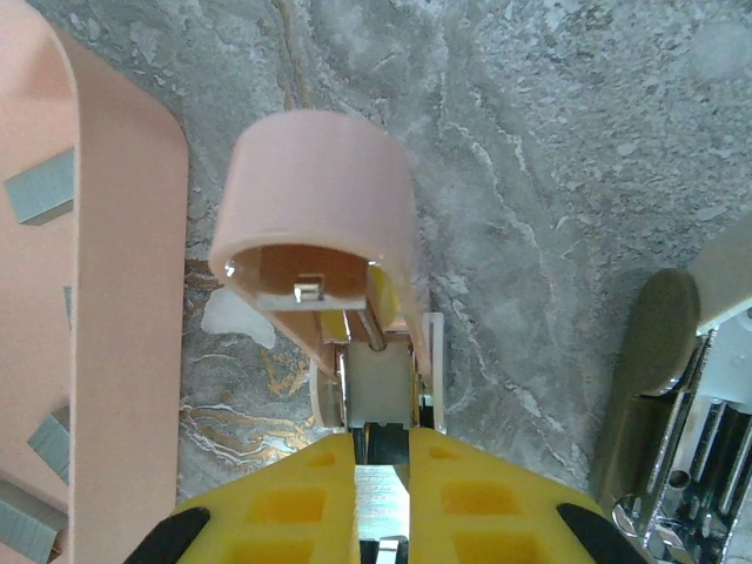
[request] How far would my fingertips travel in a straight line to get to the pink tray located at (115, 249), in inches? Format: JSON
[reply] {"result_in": 2.6}
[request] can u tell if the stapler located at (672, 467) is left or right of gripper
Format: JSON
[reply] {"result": "right"}
